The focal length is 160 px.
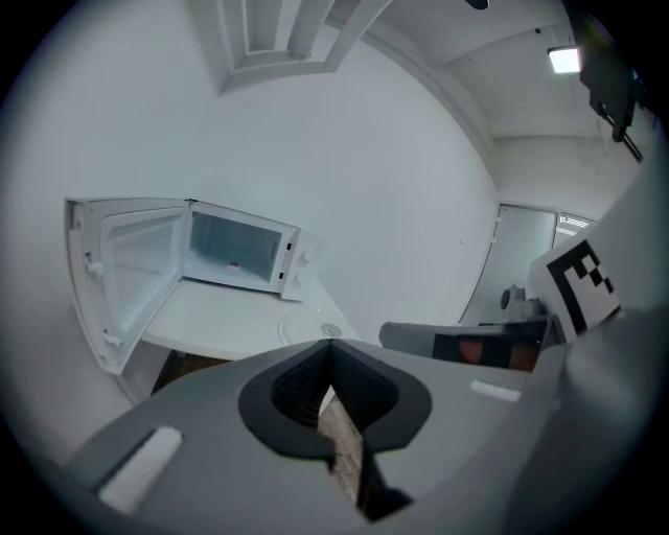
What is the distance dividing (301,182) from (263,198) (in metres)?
0.207

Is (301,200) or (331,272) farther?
(331,272)

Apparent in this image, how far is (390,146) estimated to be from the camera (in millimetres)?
857

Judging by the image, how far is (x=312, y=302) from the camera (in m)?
0.584

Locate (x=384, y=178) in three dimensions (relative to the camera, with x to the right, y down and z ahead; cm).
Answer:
(32.9, -56.3, 91.1)

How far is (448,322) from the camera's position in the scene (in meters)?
1.930

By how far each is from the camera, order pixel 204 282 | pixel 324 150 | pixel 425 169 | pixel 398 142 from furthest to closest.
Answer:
pixel 425 169 → pixel 398 142 → pixel 324 150 → pixel 204 282

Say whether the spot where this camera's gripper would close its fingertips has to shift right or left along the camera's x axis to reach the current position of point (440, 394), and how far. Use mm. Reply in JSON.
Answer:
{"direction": "right", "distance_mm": 32}

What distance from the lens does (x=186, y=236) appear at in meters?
0.356

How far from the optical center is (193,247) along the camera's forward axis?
0.441m

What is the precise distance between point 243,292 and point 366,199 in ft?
2.718

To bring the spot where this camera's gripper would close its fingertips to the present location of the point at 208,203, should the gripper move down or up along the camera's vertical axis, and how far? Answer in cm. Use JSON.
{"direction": "up", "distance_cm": 22.6}

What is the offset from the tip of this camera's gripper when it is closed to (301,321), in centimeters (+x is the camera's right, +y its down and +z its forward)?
(-10.1, 11.3, 34.1)

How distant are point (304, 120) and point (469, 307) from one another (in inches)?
118.92

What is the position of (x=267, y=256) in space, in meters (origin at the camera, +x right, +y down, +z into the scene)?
(-0.309, -0.043, 0.709)

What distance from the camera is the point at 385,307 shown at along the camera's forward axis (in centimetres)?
127.0

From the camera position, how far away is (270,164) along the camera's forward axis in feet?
2.185

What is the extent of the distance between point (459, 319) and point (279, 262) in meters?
2.830

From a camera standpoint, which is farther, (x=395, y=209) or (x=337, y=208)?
(x=395, y=209)

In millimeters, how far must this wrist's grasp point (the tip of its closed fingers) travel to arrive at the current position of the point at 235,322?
357

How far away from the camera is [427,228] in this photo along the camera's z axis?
1.188 meters

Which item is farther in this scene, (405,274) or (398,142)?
(405,274)

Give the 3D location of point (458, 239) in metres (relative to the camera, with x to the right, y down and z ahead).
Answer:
(1.352, -0.279, 1.427)

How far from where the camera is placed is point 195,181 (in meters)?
0.552

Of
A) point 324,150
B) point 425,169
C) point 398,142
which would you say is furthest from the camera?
point 425,169

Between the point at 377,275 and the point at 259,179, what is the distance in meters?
0.958

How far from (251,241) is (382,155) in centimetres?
92.4
